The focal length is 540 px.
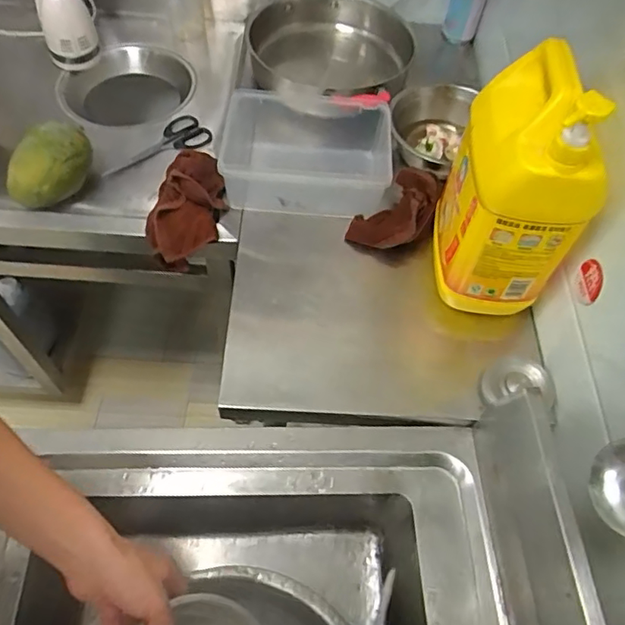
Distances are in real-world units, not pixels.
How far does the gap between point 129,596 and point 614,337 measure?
52.3 centimetres

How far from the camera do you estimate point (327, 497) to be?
0.62 meters

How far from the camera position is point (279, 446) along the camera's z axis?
0.62m

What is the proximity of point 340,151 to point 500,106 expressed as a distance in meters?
0.33

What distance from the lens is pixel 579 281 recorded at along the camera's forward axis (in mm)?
605

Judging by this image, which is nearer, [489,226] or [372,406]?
[489,226]

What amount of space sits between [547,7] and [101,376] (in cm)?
129.3

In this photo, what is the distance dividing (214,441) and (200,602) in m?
0.16

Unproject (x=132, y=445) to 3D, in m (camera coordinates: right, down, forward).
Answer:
(-0.207, 0.153, 0.620)

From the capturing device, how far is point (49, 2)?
0.86 m

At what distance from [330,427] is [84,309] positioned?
3.757 ft

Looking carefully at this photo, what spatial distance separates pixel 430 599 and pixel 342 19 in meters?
0.94

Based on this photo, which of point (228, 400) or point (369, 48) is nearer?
point (228, 400)

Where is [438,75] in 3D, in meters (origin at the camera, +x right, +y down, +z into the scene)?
(0.251, -0.473, 1.079)

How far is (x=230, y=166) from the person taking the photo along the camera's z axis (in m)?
0.71

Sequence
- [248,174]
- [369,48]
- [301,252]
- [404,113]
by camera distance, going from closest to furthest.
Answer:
[248,174] < [301,252] < [404,113] < [369,48]

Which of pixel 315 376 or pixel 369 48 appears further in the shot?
pixel 369 48

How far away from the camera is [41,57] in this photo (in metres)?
1.00

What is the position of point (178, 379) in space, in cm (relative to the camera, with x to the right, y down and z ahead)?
(-35.7, 17.9, 144.3)

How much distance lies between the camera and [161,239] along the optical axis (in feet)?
2.44

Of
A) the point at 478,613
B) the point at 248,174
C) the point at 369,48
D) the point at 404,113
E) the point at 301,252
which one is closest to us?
the point at 478,613

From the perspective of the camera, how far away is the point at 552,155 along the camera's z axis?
0.50m

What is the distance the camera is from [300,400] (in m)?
0.63
